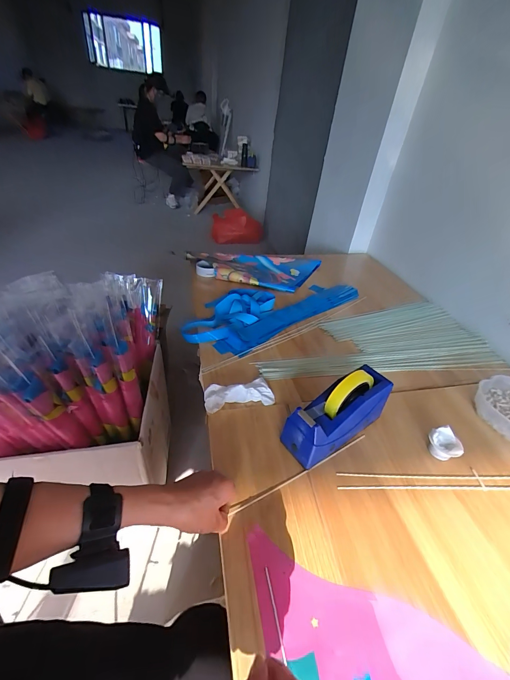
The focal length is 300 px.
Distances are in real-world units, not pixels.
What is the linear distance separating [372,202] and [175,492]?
1583 mm

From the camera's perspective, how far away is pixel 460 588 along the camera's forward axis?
1.269 ft

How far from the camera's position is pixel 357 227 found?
63.71 inches

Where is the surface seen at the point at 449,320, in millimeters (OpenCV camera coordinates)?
(594, -58, 921)

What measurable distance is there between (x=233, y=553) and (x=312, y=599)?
108 millimetres

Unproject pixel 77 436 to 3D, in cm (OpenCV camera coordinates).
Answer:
(-35.6, 19.3, 60.6)

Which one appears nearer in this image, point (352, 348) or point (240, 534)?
point (240, 534)

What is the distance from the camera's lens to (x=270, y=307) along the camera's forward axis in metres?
0.904

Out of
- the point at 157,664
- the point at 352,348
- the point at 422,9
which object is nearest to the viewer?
the point at 157,664

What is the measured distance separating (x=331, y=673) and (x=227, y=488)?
0.207 metres

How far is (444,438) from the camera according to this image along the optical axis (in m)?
0.531

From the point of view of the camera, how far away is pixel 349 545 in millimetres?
413

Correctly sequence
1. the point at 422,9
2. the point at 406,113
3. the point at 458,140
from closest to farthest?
the point at 422,9 → the point at 406,113 → the point at 458,140

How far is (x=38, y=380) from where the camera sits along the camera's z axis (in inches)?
20.79

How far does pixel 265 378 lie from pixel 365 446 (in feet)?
0.762

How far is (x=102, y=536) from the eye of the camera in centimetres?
30.9

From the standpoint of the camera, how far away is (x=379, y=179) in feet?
4.447

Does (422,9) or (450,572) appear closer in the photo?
(450,572)

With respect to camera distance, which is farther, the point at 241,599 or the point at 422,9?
the point at 422,9

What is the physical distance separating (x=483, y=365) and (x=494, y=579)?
0.526 metres

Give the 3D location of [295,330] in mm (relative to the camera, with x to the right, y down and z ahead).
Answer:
(109, -25, 818)

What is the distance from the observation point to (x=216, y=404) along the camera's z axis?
1.859 feet

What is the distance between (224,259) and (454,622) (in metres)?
1.060
